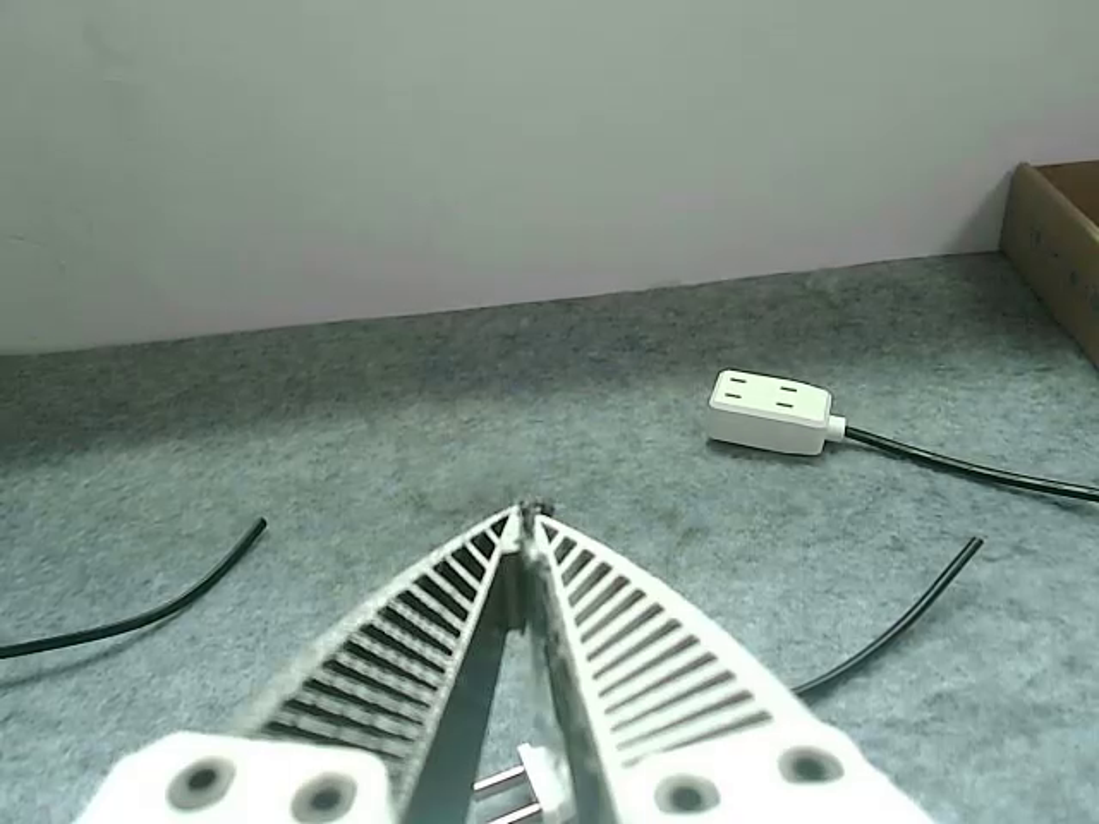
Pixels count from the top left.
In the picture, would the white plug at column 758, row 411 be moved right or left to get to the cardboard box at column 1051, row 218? Right
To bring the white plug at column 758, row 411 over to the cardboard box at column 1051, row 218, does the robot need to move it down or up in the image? Up
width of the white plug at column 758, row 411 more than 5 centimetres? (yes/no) No
